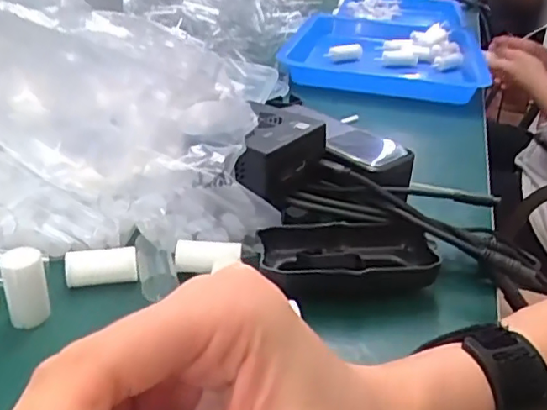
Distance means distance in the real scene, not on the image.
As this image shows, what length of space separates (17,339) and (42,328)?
0.013 metres

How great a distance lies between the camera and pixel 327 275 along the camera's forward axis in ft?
1.117

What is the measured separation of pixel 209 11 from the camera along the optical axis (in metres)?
0.766

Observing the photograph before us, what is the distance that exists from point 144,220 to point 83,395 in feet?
0.897

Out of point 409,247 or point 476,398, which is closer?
point 476,398

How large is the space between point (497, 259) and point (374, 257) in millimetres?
78

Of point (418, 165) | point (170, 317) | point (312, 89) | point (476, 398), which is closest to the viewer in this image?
point (170, 317)

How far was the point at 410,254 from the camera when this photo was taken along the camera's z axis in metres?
0.390

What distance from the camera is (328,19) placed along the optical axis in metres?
0.965

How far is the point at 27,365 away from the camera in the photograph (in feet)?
1.031

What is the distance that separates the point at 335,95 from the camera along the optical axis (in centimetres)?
71.2

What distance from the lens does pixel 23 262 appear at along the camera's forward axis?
1.032 ft

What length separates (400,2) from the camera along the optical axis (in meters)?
1.165

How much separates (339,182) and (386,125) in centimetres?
23.9

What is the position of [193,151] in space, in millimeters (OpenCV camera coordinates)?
(-43, -29, 324)

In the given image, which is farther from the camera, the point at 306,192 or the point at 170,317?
the point at 306,192

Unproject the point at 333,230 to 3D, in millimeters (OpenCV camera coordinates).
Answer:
(40, 17, 388)

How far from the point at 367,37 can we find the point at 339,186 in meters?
0.628

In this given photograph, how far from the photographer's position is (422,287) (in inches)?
14.11

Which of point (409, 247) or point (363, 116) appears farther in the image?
point (363, 116)

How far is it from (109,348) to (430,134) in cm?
53.8

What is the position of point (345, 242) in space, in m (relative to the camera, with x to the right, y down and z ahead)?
(0.048, 0.025, 0.386)

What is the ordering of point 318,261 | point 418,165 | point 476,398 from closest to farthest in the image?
point 476,398, point 318,261, point 418,165
